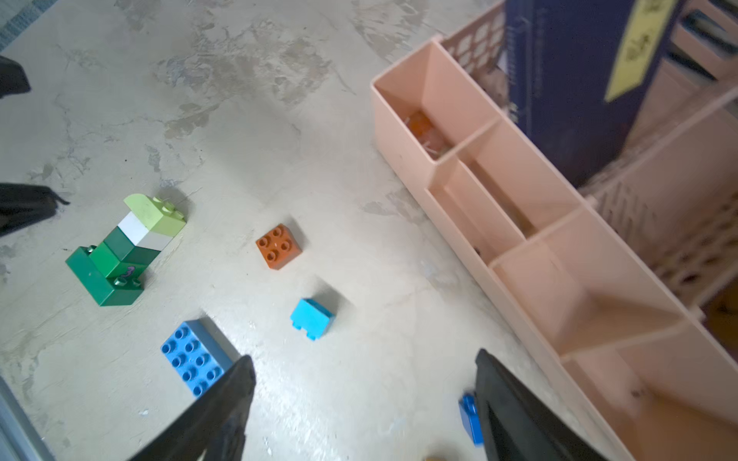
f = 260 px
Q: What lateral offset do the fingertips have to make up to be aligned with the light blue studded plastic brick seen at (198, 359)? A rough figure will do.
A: 15 centimeters to the left.
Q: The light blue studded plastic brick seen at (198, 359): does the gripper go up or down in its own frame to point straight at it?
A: Down.
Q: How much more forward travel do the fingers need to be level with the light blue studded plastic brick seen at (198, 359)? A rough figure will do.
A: 10 centimeters.
